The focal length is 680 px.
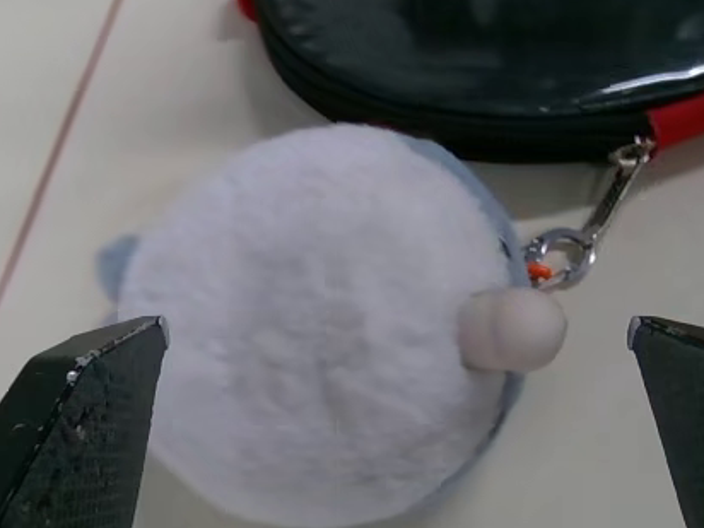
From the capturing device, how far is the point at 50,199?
0.689 ft

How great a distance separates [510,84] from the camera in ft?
0.606

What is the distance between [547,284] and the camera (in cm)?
15.7

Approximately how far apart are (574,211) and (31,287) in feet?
0.499

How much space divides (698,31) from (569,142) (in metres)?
0.046

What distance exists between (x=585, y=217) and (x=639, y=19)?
2.40 inches

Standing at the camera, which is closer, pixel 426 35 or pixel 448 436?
pixel 448 436

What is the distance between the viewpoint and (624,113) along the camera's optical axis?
0.574ft

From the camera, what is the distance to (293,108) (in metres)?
0.209

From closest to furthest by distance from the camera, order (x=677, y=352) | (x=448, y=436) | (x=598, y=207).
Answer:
(x=677, y=352), (x=448, y=436), (x=598, y=207)

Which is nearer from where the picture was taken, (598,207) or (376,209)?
(376,209)

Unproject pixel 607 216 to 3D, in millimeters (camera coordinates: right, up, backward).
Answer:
(63, 12, -167)

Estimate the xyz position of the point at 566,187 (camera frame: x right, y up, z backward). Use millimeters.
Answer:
(55, 20, -177)

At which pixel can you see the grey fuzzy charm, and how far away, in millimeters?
(337, 335), 119 millimeters

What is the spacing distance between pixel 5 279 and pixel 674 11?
20.4 cm

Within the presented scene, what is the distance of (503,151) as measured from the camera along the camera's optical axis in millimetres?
184

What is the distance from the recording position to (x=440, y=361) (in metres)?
0.119

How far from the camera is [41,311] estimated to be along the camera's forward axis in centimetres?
18.7
